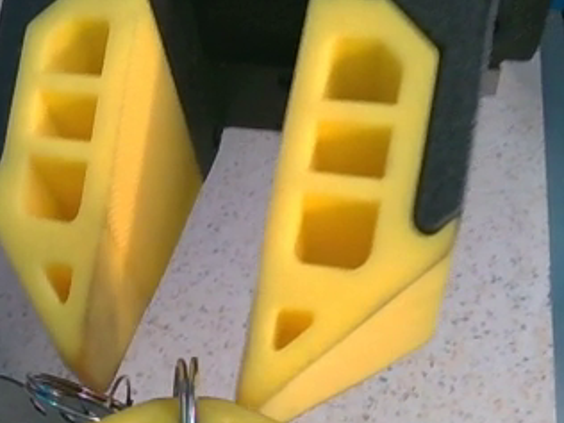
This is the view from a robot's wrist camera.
Distance of the surface at (541, 22) from the lens (cm)? -> 13.5
If I'm looking through this camera, how far away is the surface at (288, 52) (cm)? -> 14.6
Estimate the camera's range to the surface at (40, 332). In cm, please. -> 35.7
From this vantage point, how far off is the surface at (541, 411) (cm)? -> 35.0
